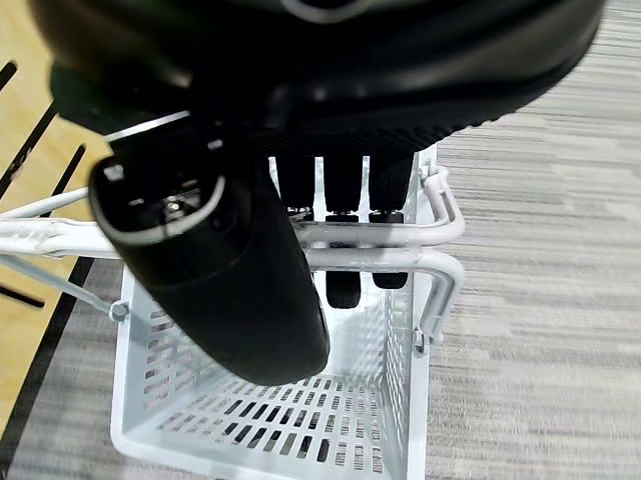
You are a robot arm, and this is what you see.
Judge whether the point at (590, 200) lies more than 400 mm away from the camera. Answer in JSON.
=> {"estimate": true}
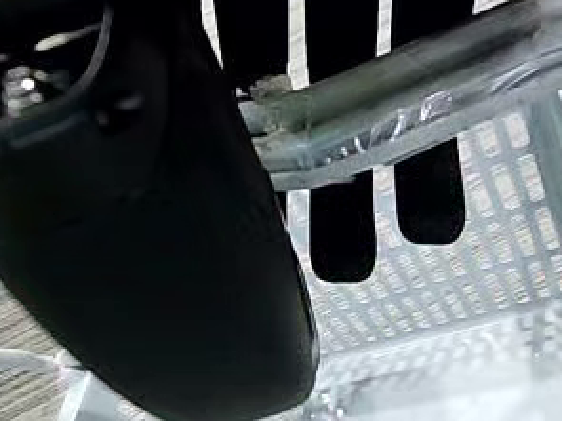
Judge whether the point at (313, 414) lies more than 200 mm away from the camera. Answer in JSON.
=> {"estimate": true}
